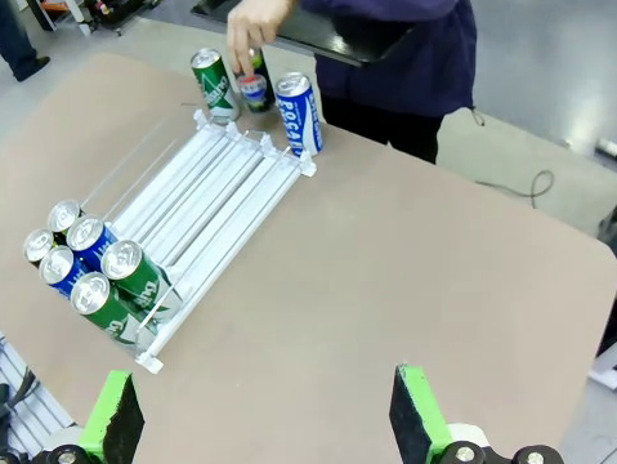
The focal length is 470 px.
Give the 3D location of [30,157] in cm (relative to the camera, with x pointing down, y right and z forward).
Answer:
(-15.7, -58.1, 85.2)

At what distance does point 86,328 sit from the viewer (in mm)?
618

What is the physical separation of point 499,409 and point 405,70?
58.2cm

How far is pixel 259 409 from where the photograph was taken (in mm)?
527

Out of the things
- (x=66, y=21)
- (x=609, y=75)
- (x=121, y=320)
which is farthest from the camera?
(x=66, y=21)

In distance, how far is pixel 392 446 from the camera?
1.581 ft

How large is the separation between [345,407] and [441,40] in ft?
1.98

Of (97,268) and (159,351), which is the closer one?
(97,268)

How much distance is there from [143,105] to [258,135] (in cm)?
28.3

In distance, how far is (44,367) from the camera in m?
0.59

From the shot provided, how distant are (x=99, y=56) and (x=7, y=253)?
555 millimetres

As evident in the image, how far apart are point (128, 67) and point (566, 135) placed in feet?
5.69

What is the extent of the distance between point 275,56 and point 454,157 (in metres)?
1.08

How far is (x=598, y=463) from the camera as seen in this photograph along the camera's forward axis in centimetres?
117.2

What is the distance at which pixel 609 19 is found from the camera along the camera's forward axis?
219.2cm

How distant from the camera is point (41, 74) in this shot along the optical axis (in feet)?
8.68

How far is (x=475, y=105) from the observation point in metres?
1.94

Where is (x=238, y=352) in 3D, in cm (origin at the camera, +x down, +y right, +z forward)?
(15.1, -8.6, 56.8)

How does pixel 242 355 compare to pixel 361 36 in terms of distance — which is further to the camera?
pixel 361 36

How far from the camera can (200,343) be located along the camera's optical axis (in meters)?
0.58

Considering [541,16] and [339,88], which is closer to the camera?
[339,88]

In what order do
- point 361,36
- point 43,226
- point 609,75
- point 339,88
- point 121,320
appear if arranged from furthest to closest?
point 609,75
point 339,88
point 43,226
point 361,36
point 121,320

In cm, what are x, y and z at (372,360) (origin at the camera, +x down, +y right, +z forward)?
(15.2, 7.8, 53.9)
